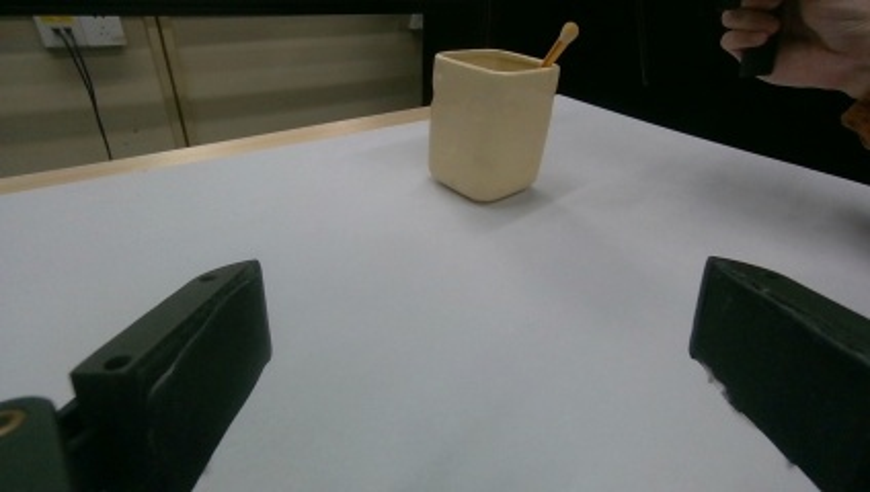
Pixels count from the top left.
Check whether the width of the cup seen at (487, 124) is under 8 in. True or false? Answer: true
